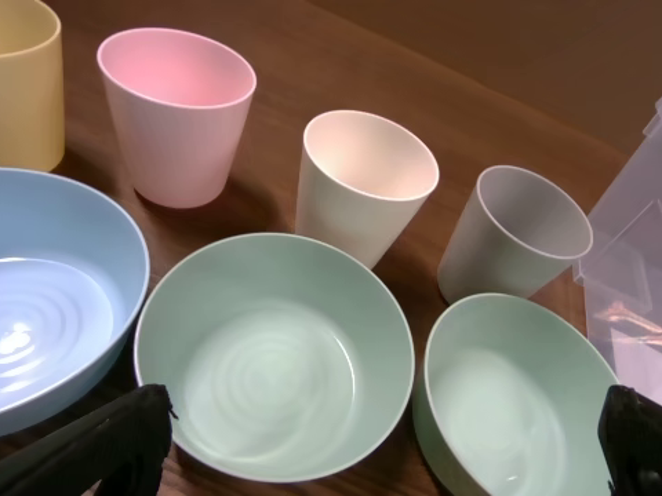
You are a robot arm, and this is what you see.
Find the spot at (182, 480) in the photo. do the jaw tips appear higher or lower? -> The jaw tips are higher in the photo.
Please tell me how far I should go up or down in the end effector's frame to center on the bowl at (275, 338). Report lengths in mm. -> Move 78 millimetres down.
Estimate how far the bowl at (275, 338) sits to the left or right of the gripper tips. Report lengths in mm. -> Estimate: 61 millimetres to the left.
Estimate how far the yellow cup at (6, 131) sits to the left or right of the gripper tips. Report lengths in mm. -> Estimate: 191 millimetres to the left.
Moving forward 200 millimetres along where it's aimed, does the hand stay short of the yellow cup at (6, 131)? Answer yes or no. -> No
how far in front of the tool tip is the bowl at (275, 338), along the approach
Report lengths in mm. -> Approximately 126 millimetres.
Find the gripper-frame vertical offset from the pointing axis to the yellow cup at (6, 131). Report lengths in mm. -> You'd move 27 millimetres up.
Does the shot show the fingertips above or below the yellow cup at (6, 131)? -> The fingertips appear below the yellow cup at (6, 131) in the shot.
